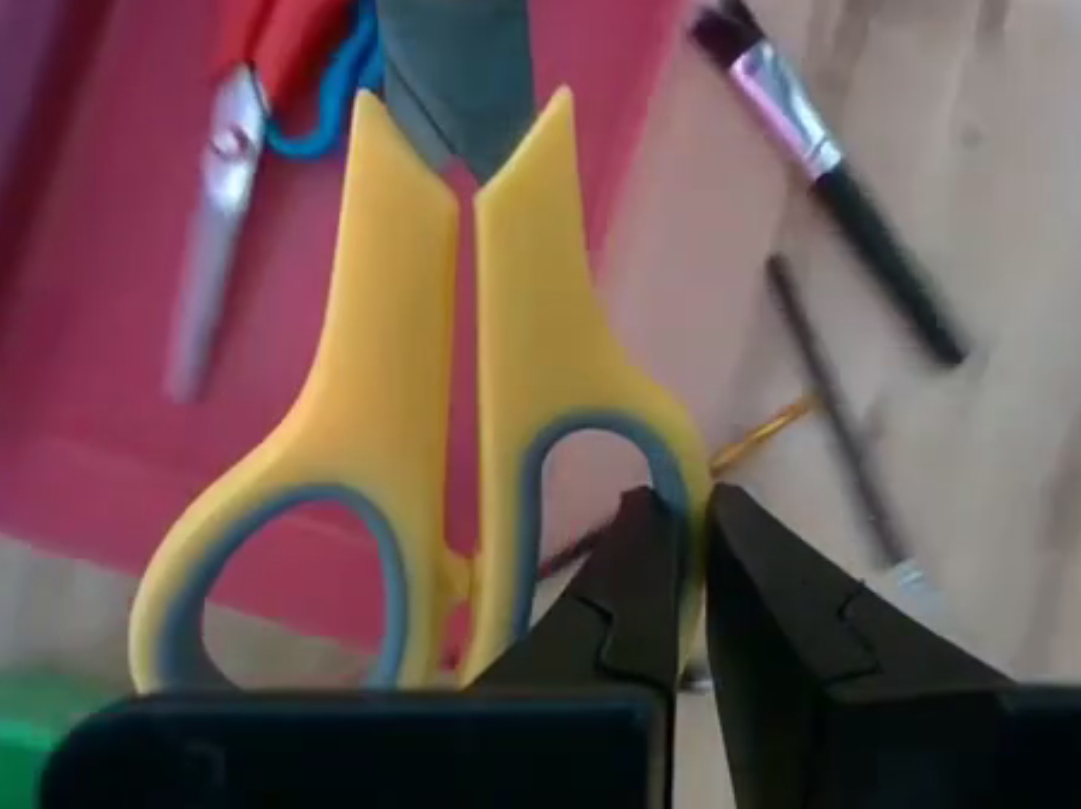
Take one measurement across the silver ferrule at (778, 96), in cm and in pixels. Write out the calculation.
True size ~ 4.5 cm
Edges: (747, 53), (830, 169)
Size in the image = sqrt((830 - 747)**2 + (169 - 53)**2) = 143 px
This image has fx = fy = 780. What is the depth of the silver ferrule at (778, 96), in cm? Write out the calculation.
Depth = focal length * true size / size in the image = 780 * 4.5 / 143 = 24.5 cm
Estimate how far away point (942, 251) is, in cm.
25.1
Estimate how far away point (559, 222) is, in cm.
8.6
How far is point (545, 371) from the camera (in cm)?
9.1
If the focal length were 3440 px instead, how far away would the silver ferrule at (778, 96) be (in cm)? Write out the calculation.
Depth = focal length * true size / size in the image = 3440 * 4.5 / 143 = 108.3 cm
